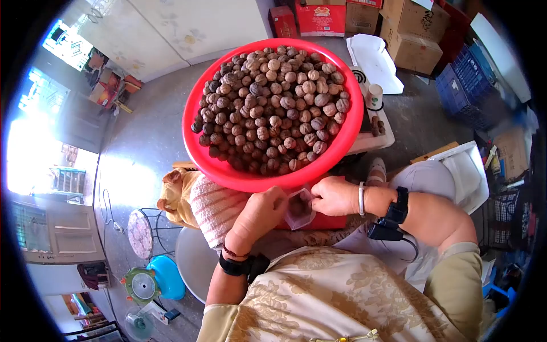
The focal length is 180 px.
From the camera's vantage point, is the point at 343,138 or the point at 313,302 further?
the point at 343,138

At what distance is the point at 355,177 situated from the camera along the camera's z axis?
2.342 feet

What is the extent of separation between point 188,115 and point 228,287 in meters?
0.492

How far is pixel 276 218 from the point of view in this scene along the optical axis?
13.46 inches

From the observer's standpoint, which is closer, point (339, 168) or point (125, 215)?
point (339, 168)

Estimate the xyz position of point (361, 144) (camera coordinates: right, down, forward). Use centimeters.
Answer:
(27.6, -9.7, 53.0)

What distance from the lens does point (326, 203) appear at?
308 millimetres

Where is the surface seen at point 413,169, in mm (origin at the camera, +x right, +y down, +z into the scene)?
(310, -10, 312)

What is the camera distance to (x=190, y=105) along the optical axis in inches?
19.27

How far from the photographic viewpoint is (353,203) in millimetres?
271

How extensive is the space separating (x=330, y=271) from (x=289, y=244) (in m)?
0.236

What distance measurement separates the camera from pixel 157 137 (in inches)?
44.33

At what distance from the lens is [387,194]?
0.248 metres

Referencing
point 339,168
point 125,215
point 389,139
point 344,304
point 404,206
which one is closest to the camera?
point 344,304

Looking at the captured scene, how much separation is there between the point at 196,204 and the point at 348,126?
430 mm

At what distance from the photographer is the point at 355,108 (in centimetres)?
39.3

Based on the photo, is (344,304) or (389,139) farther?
(389,139)

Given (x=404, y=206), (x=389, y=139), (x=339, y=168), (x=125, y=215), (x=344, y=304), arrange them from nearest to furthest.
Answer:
(x=344, y=304) < (x=404, y=206) < (x=389, y=139) < (x=339, y=168) < (x=125, y=215)

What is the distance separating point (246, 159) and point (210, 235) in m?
0.234

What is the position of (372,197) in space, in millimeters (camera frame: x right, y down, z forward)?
(156, 39, 256)

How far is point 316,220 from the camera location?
0.501 metres

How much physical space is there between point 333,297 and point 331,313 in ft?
0.131

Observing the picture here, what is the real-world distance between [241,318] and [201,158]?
39.4cm
